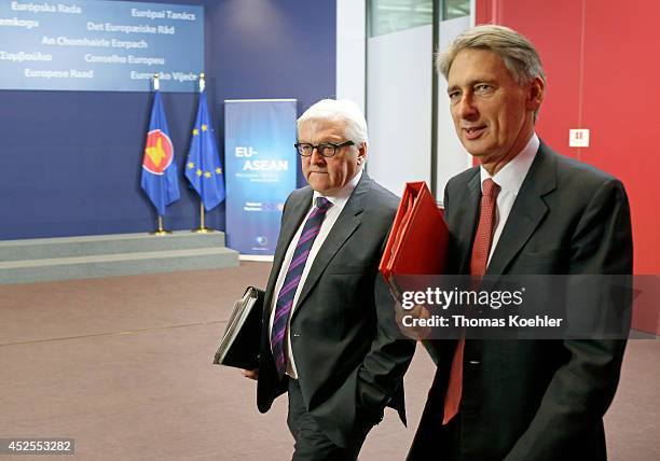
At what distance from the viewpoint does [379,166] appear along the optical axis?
10492 mm

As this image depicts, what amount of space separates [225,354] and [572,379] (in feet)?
4.12

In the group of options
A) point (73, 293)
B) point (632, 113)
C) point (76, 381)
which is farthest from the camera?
point (73, 293)

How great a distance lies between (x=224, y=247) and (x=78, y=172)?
1952 mm

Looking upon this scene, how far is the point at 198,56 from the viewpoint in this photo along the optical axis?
9.52 meters

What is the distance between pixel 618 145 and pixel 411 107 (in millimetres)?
3935

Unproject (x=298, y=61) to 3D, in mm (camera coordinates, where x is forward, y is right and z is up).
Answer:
(9883, -413, 2192)

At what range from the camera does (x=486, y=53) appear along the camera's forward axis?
130cm

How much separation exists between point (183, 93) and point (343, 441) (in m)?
8.03

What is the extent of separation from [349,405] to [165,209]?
25.4ft

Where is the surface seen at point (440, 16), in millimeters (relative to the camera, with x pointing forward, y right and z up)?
(9086, 1320, 2557)

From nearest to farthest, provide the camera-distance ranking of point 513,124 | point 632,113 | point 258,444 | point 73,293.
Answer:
point 513,124 → point 258,444 → point 632,113 → point 73,293

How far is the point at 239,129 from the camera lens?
942 centimetres

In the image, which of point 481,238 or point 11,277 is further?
point 11,277

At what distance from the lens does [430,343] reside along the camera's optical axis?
4.51 feet

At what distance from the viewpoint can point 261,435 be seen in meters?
3.85

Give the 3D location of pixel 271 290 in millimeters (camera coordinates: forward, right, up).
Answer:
(2309, -178, -182)

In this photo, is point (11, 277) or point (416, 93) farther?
point (416, 93)

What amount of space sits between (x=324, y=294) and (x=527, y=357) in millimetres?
905

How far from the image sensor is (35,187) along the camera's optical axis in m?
8.91

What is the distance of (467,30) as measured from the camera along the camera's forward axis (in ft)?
4.39

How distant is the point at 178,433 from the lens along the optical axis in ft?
12.7

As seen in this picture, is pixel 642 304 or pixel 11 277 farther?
pixel 11 277
